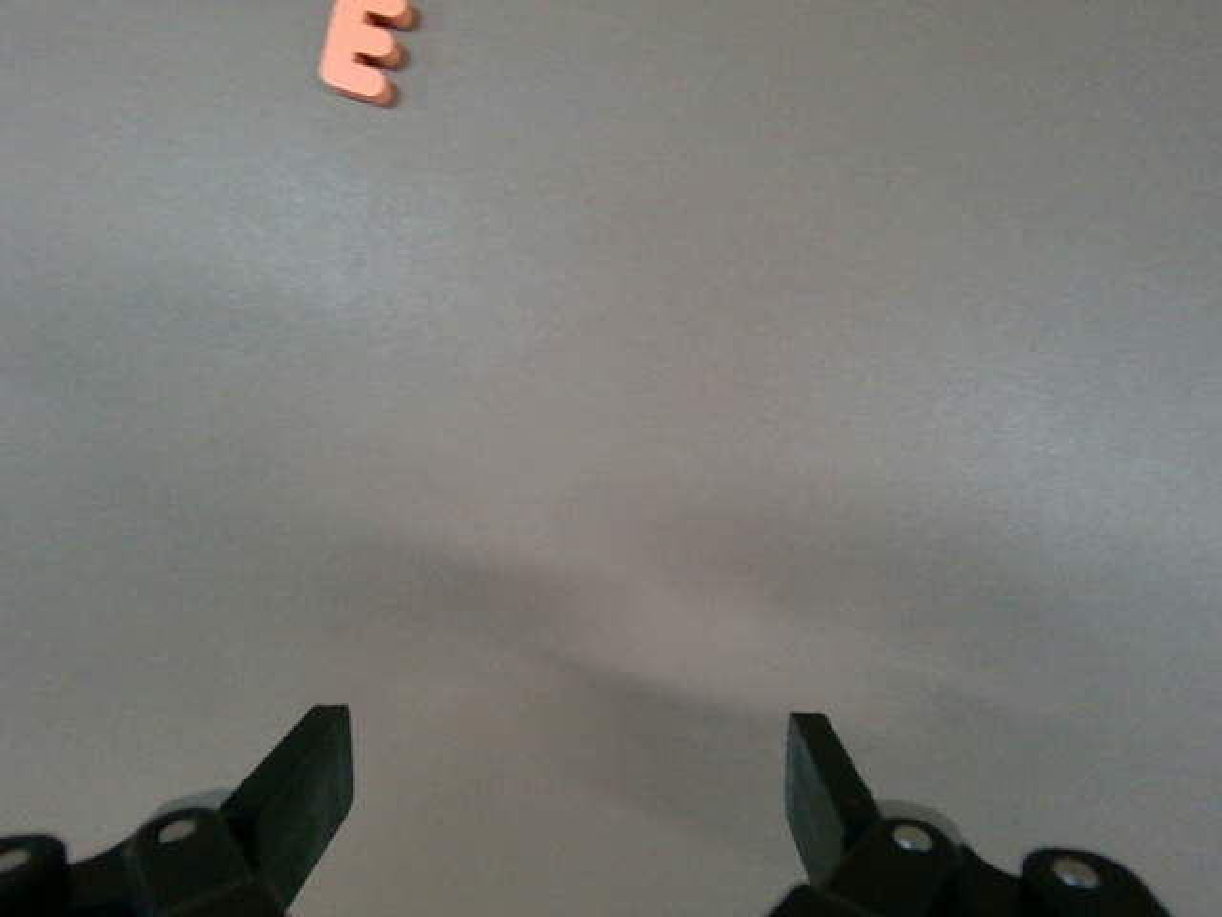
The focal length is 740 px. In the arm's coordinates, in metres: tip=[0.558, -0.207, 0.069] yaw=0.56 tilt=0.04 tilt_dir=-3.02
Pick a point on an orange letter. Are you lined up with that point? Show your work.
Orange letter: pixel (365, 50)
Where the gripper would land: (594, 642)
Offset right in the picture ≈ -0.064 m
Offset up in the picture ≈ 0.184 m
Picture right, in the arm's axes = (cos(yaw), sin(yaw)) = (cos(0.56), sin(0.56)) = (0.847, 0.531)
Picture up, in the arm's axes = (-sin(yaw), cos(yaw)) = (-0.531, 0.847)
Move = offset right × picture right + offset up × picture up = -0.064 × (0.847, 0.531) + 0.184 × (-0.531, 0.847) = (-0.152, 0.122) m
New position = tip + move = (0.558, -0.207) + (-0.152, 0.122) = (0.406, -0.085) m
Length of the move = √((-0.152)² + 0.122²) = 0.195 m
Lined up (within 0.02 m)? 0.195 ≥ 0.02, so no
